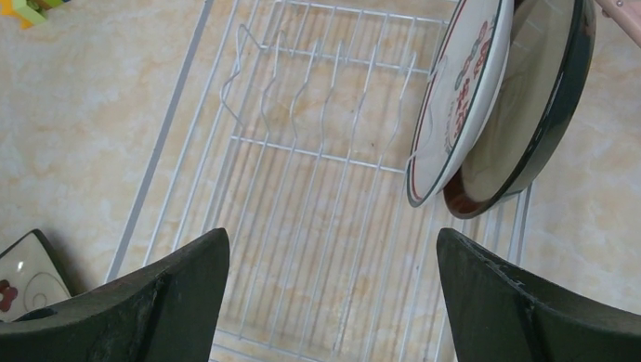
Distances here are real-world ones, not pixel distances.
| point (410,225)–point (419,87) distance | 14.9 centimetres |
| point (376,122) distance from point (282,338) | 24.1 centimetres |
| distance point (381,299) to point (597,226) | 21.5 centimetres |
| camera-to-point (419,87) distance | 42.9 centimetres |
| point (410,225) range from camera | 39.7 centimetres |
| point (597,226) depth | 35.9 centimetres |
